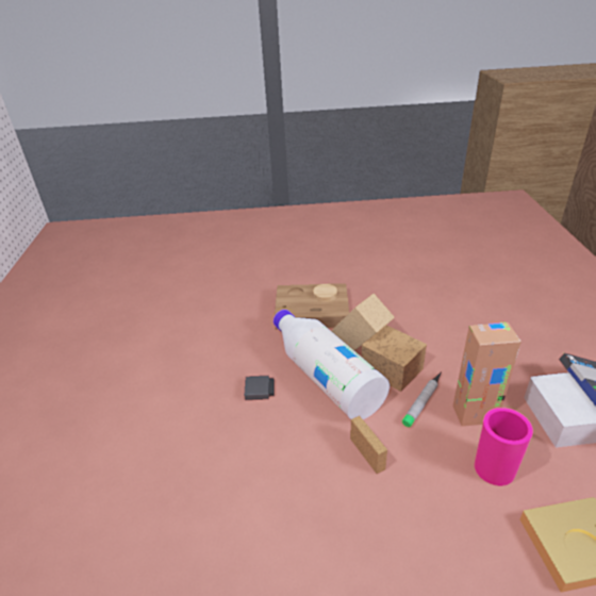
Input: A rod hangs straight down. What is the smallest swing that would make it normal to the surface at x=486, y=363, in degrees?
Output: 90
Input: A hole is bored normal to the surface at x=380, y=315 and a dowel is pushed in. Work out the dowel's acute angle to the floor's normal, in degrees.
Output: 34
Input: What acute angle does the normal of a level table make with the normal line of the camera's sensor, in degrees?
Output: 54
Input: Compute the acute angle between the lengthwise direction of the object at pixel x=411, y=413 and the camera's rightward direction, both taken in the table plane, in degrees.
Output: 54
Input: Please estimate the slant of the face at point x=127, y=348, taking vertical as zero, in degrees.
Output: 90
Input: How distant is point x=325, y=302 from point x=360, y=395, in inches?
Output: 9
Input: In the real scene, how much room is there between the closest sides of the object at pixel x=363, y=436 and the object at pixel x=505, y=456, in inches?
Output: 4
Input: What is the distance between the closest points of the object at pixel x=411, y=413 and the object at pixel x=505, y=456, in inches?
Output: 3
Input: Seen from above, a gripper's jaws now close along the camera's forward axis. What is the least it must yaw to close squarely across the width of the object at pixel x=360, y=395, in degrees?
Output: 56
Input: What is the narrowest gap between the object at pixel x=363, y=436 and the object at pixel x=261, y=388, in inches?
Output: 5
